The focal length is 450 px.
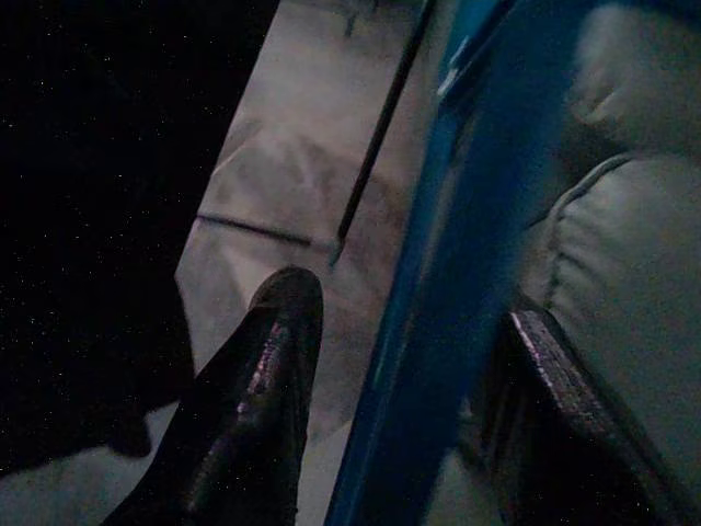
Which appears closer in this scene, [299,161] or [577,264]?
[577,264]

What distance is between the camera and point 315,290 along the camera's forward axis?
9.3 centimetres

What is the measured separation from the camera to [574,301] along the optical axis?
0.264 m

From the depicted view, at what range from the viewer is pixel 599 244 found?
258mm

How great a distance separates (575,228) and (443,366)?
0.817 feet

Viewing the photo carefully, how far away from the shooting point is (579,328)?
0.848 feet

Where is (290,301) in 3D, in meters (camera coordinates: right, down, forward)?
(-0.011, 0.008, 0.080)

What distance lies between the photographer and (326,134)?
89.1 centimetres

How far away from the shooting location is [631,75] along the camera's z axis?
0.343 metres

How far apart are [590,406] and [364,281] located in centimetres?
73.1

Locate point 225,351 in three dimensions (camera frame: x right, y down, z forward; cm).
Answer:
(-2.0, 1.4, 6.9)

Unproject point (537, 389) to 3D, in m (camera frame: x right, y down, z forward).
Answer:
(0.027, 0.019, 0.065)

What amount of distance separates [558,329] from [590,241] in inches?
8.59

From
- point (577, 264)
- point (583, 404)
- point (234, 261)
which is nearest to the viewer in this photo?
point (583, 404)

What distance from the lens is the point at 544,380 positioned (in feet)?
0.209

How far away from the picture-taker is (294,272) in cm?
9.7

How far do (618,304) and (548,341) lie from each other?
208mm

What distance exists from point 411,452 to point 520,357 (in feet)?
0.074

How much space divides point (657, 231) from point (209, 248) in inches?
27.27

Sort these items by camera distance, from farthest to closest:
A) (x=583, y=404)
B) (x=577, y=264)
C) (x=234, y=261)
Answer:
1. (x=234, y=261)
2. (x=577, y=264)
3. (x=583, y=404)

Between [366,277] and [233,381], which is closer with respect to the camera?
[233,381]

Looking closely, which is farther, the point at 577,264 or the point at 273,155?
the point at 273,155

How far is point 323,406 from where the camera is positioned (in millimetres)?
697
